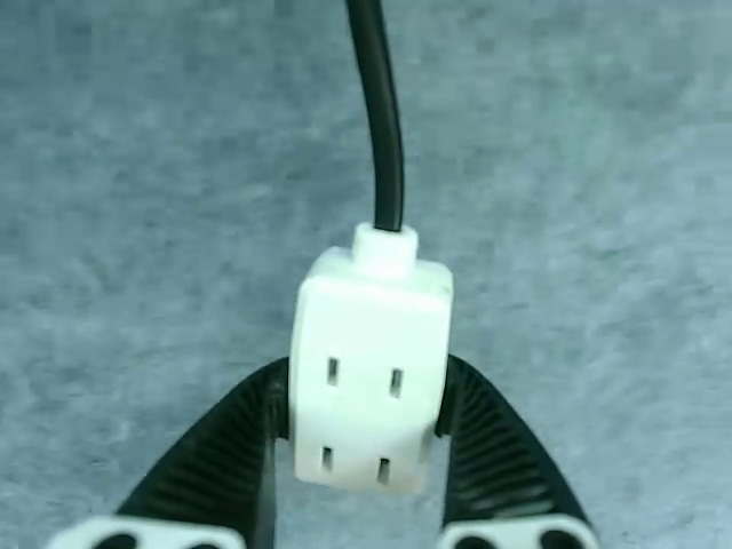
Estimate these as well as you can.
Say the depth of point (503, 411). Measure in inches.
Depth: 4.2 inches.
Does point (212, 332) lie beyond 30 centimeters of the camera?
No
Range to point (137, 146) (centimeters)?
Depth: 13.1 centimeters.
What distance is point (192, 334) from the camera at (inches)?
It's about 6.1 inches away.
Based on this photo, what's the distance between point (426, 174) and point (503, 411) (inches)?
That's roughly 2.4 inches.
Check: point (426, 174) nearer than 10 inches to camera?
Yes
